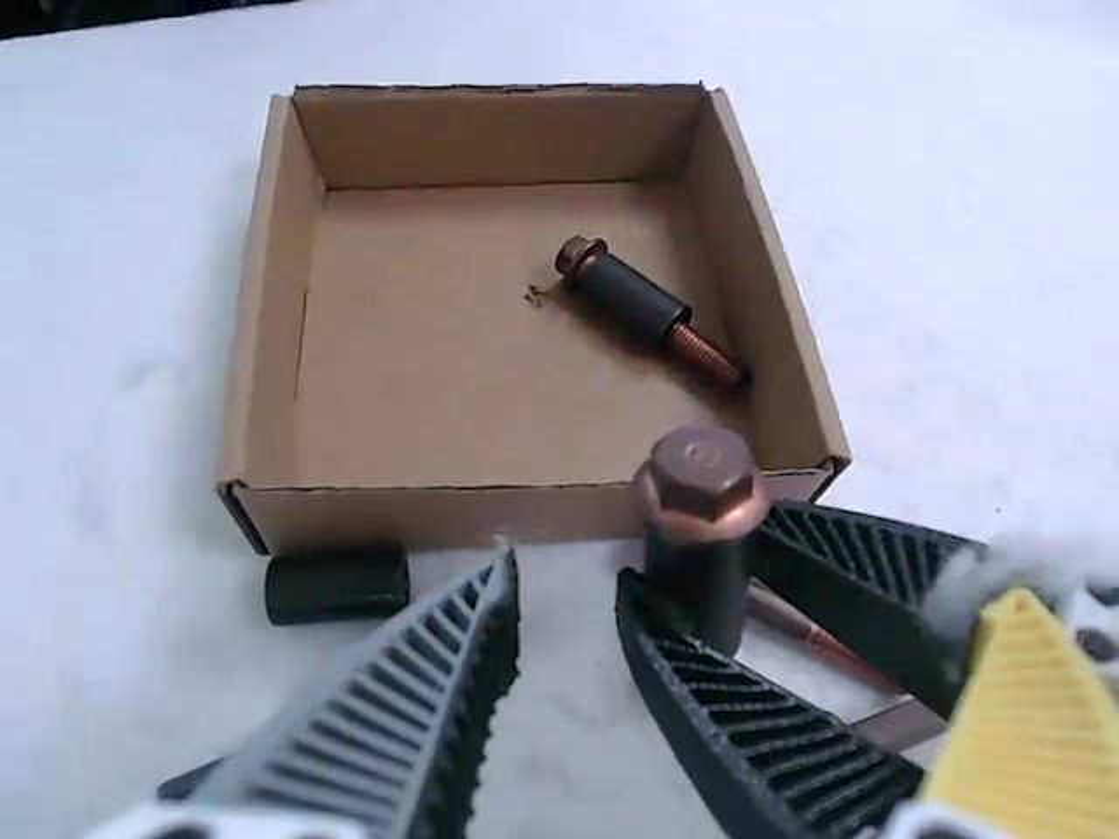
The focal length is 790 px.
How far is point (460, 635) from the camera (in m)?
0.11
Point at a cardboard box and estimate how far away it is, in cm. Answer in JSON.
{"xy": [422, 409], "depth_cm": 24.2}
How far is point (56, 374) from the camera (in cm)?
25.0
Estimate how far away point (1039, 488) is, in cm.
23.4
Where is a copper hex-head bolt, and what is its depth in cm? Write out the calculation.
Position in the image: (647, 313)
Edge pixels: (561, 246), (741, 386)
Size in the image = √((741 − 561)² + (386 − 246)²) = 228 px
Actual size ≈ 7.5 cm
Depth = focal length × actual size ÷ size in the image = 790 × 7.5 ÷ 228 = 26.0 cm
